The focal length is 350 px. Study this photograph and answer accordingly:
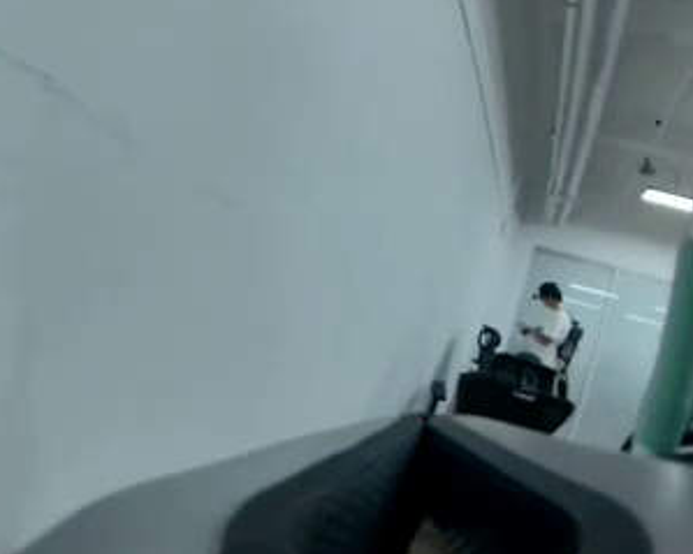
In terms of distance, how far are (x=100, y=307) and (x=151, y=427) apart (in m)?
0.24

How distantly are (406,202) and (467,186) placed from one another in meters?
0.74

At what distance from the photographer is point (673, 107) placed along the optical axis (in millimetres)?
2152

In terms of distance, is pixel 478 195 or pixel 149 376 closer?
pixel 149 376

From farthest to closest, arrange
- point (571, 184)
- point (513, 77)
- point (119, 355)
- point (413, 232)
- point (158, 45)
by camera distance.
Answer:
point (571, 184) → point (513, 77) → point (413, 232) → point (119, 355) → point (158, 45)

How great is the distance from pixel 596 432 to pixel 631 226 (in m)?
2.52

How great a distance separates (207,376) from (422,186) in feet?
3.05

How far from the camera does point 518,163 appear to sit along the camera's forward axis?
279.7 centimetres

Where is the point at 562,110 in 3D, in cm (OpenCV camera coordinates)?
(146.7, -115.2, 197.0)

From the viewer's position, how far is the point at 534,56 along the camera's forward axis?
214.3cm

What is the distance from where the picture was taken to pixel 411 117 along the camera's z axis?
39.34 inches

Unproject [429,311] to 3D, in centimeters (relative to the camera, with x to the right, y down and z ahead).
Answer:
(41.1, 17.7, 170.8)

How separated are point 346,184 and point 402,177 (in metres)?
0.30

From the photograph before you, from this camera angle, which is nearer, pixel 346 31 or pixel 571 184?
pixel 346 31

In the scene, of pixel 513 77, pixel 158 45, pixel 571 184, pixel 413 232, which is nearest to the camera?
pixel 158 45

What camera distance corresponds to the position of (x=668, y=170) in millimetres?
2780

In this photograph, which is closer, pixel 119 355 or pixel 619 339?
pixel 119 355

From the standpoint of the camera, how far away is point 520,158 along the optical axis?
2.85m

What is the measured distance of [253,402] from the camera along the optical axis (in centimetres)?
76.7

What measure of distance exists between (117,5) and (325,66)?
42.1 cm

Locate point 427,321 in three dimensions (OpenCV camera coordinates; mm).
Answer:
(403, 226, 1726)

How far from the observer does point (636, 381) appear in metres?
3.17

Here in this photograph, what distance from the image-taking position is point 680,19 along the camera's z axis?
1.45m
